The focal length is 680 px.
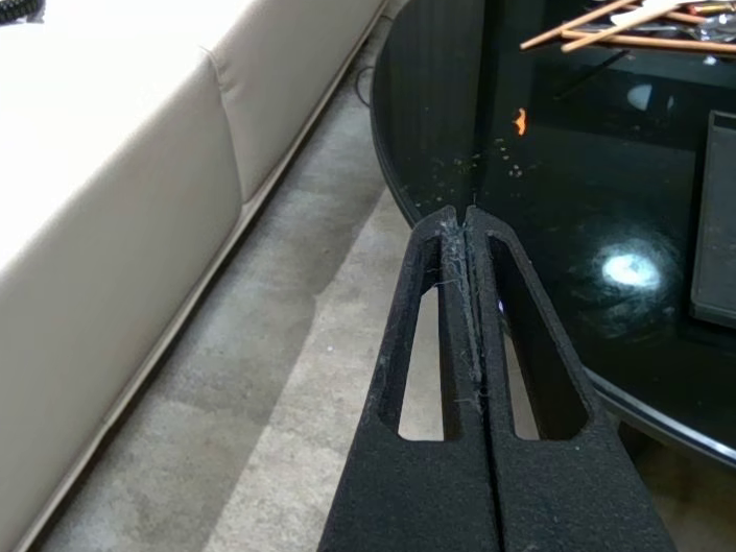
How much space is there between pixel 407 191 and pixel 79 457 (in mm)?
481

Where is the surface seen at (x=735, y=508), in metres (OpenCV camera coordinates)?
(0.454, 0.288, 0.817)

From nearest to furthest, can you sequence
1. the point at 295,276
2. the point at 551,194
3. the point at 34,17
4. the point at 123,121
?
the point at 551,194
the point at 123,121
the point at 34,17
the point at 295,276

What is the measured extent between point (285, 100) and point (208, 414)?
505 millimetres

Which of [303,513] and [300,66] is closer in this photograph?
[303,513]

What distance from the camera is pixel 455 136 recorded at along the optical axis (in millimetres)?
634

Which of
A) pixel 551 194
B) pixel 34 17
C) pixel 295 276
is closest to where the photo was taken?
pixel 551 194

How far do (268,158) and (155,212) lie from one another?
12.73 inches

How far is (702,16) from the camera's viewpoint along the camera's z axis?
76.3 centimetres

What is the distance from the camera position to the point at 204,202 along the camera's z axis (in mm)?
934

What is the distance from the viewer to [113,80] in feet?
2.589

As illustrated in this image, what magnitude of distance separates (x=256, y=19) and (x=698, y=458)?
796 mm

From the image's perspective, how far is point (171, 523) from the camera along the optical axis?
33.96 inches

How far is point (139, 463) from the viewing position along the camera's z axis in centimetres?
92.4

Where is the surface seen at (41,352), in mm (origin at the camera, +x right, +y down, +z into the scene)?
(-310, 73, 662)

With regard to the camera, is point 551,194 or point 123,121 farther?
point 123,121

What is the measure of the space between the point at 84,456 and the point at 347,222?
0.600 metres

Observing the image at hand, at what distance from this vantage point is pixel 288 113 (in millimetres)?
1128

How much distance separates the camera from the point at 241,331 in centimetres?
106.5

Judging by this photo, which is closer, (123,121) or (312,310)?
(123,121)

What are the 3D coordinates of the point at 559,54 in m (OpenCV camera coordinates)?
(0.208, -0.241, 0.729)

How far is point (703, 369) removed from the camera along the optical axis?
1.426ft

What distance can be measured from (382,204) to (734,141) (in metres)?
0.714
